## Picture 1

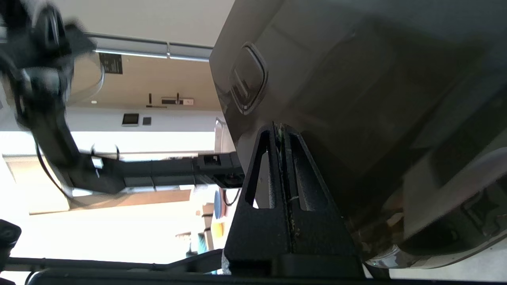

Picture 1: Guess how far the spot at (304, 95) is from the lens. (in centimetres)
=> 15.7 cm or so.
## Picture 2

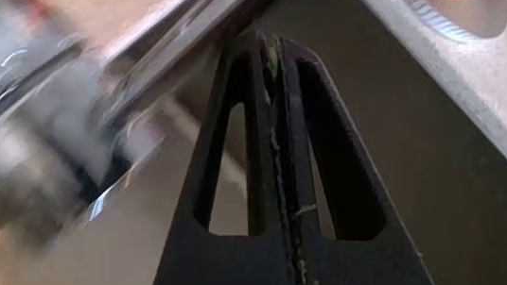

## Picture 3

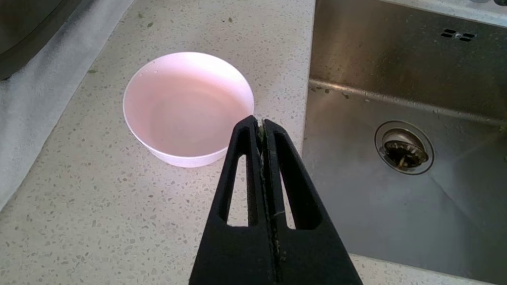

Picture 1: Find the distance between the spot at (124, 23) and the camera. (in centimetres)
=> I'd say 101.7 cm.
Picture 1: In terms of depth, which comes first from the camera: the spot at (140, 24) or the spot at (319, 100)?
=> The spot at (319, 100) is nearer the lens.
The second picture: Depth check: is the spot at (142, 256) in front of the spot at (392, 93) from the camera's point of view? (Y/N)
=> N
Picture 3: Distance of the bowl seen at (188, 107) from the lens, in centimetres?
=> The bowl seen at (188, 107) sits about 33.8 cm away.
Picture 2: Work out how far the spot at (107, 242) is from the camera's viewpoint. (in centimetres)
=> 47.1 cm, roughly.
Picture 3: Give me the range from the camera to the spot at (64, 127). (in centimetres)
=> About 31.2 cm from the camera.
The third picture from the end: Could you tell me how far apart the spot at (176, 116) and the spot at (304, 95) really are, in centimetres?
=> Approximately 300.4 cm.
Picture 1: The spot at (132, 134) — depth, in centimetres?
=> It's roughly 271.2 cm from the lens.
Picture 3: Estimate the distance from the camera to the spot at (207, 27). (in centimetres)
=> The camera is 41.1 cm from the spot at (207, 27).
